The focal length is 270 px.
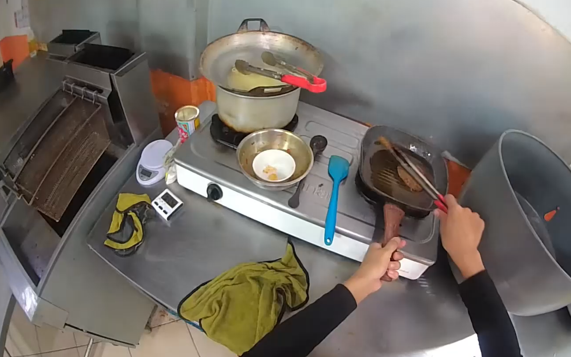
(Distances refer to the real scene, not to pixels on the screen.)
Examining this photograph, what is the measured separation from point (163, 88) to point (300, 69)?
74.0cm

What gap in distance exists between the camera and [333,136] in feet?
2.418

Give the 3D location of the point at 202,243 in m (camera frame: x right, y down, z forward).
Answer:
(-0.209, 0.156, 0.640)

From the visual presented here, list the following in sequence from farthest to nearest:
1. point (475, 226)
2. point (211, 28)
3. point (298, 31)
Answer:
1. point (211, 28)
2. point (298, 31)
3. point (475, 226)

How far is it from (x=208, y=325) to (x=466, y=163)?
93.0cm

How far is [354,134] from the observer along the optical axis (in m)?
0.756

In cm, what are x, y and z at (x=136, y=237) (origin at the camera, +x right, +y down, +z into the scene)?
(-38.8, 14.0, 60.5)

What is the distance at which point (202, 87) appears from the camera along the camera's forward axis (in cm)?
97.9

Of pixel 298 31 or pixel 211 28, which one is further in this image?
pixel 211 28

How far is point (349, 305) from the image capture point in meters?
0.394

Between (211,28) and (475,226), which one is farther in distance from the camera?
(211,28)

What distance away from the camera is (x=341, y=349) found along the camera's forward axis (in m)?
0.506

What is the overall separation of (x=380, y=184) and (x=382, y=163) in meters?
0.081

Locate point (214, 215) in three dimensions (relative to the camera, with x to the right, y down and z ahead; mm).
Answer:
(-185, 93, 679)

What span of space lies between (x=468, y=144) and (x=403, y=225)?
0.421 meters

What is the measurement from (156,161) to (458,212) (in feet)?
2.542

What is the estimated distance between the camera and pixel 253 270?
0.583 meters

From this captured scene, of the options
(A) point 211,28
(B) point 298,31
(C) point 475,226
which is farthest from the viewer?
(A) point 211,28

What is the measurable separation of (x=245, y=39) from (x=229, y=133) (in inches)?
10.31

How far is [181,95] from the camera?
40.09 inches

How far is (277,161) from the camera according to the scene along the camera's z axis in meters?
0.626

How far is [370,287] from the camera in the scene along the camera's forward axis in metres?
0.400

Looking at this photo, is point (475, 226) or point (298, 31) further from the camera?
point (298, 31)
